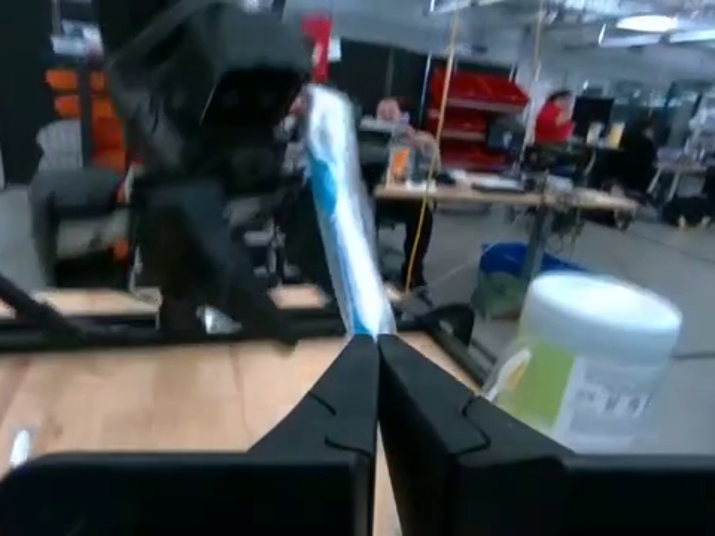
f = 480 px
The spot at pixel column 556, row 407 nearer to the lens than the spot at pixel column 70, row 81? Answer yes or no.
Yes

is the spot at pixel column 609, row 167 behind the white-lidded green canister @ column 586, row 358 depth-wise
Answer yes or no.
Yes

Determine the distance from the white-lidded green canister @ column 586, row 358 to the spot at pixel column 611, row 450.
Around 0.080 m, point to point.

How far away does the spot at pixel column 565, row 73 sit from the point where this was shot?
Roughly 5.242 m.

